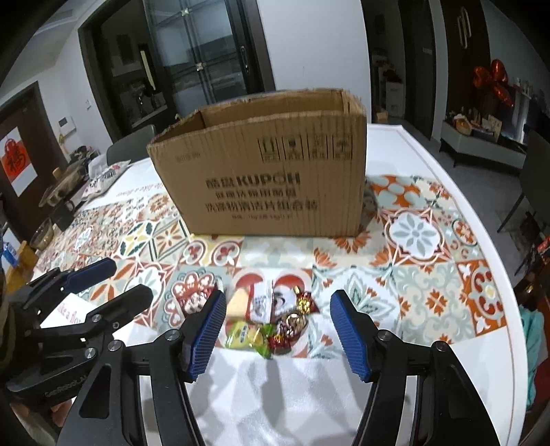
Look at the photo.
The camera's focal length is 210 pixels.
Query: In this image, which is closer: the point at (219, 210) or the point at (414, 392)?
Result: the point at (414, 392)
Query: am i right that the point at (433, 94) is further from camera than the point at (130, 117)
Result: nope
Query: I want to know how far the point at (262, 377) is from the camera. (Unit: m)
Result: ~0.159 m
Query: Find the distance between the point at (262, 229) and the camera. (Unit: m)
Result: ~0.263 m
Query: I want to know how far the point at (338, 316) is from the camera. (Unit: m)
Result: ~0.106 m
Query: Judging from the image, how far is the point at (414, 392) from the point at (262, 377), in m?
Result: ~0.139 m
